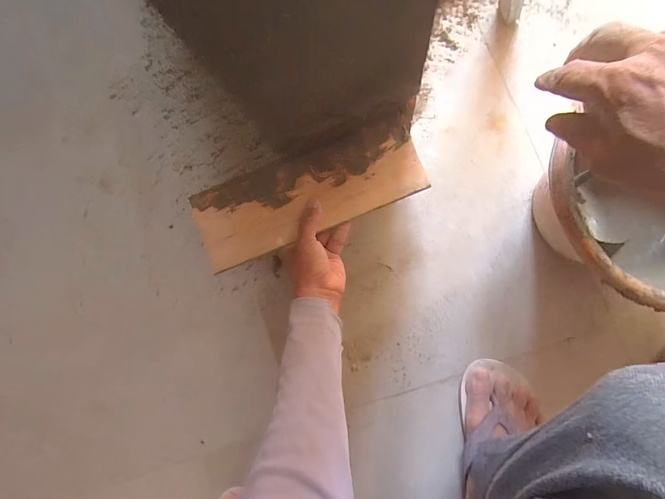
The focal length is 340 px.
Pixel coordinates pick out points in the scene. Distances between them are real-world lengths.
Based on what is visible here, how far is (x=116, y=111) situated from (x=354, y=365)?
0.58 metres

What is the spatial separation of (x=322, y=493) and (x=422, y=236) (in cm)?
33.6

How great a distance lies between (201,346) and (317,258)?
0.916 feet

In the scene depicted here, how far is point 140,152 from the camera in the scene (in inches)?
22.63

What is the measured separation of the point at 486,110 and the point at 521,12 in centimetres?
15.0

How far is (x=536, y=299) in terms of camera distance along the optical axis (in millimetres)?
466

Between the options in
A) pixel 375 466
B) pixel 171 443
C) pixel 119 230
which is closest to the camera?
pixel 375 466

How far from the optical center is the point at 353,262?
50.3 cm

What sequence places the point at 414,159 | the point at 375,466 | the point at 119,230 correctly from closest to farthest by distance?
1. the point at 414,159
2. the point at 375,466
3. the point at 119,230

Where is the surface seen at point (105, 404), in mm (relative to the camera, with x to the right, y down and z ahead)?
(-371, 253, 555)

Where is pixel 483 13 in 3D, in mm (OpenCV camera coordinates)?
(222, -348, 501)

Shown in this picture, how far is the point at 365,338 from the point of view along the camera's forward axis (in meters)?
0.49

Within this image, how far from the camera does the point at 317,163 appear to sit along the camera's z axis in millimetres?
412

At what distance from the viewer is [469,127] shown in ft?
1.61

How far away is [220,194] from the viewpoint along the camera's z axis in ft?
1.40

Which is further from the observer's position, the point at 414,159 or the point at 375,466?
the point at 375,466

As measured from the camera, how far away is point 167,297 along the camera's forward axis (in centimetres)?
54.4

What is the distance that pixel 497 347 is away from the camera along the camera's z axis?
1.534 feet

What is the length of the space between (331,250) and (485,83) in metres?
0.34

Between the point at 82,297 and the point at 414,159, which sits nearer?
the point at 414,159

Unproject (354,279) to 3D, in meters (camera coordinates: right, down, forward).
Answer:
(0.033, 0.044, 0.505)

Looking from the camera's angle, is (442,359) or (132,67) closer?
(442,359)

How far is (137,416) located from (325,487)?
0.41 metres
